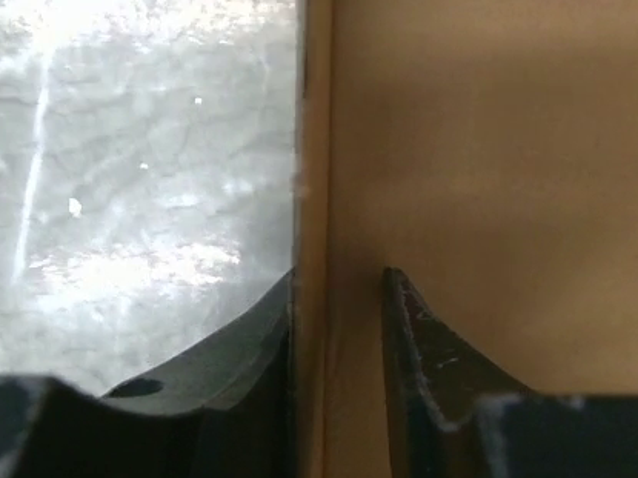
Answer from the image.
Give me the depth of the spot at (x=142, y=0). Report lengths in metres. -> The spot at (x=142, y=0) is at a depth of 0.14 m.
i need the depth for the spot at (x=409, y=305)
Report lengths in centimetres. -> Measured from the camera, the spot at (x=409, y=305) is 11 cm away.
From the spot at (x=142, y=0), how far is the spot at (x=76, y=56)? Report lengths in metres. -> Straight-line distance, the spot at (x=142, y=0) to the spot at (x=76, y=56): 0.02 m.
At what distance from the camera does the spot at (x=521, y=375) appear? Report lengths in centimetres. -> From the lens, the spot at (x=521, y=375) is about 17 cm away.
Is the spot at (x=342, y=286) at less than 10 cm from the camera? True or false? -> False.
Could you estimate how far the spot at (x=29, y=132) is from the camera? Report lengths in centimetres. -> The depth of the spot at (x=29, y=132) is 15 cm.
